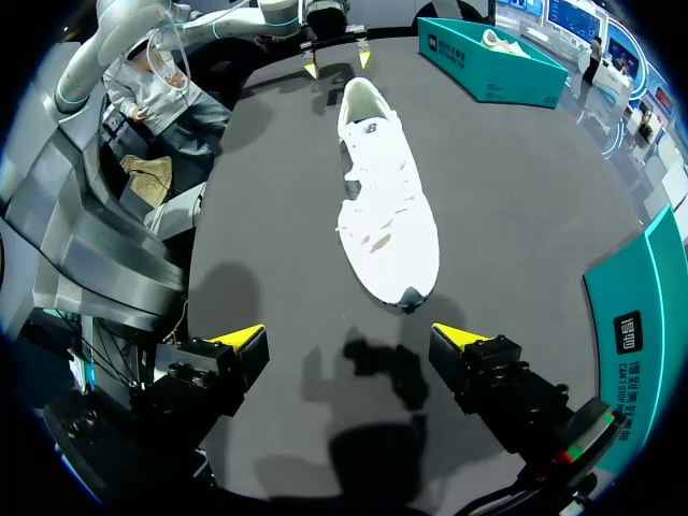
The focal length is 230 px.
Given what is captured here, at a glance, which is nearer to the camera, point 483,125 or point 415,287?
point 415,287

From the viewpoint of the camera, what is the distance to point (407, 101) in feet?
1.300

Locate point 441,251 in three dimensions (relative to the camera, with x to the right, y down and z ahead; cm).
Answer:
(11.2, 0.4, 26.1)

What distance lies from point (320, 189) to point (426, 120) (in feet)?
0.791

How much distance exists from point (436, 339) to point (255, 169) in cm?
40.9

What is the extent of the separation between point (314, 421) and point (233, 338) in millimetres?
197

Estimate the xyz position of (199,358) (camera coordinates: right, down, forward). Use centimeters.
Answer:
(-5.2, 3.9, 6.0)

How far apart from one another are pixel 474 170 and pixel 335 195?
218 millimetres

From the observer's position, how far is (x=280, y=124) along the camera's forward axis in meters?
0.435

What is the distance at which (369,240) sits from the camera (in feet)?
0.717

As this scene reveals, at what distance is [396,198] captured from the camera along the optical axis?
209 millimetres

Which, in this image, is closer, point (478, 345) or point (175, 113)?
point (478, 345)

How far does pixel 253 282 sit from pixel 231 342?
222 millimetres

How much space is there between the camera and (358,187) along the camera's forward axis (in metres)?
0.238

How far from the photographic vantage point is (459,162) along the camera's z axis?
0.310 m

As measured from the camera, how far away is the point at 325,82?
49.4 centimetres

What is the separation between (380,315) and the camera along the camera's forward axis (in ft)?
0.803

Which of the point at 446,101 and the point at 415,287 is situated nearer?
the point at 415,287

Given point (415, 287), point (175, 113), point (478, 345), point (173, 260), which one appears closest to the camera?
point (478, 345)

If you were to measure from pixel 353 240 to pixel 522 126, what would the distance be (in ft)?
1.481

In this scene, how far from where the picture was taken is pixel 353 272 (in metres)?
0.271

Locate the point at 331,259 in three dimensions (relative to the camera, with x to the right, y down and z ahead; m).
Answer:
(-0.022, 0.014, 0.283)

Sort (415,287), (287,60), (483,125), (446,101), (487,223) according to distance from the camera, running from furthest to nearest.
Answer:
1. (287,60)
2. (446,101)
3. (483,125)
4. (487,223)
5. (415,287)
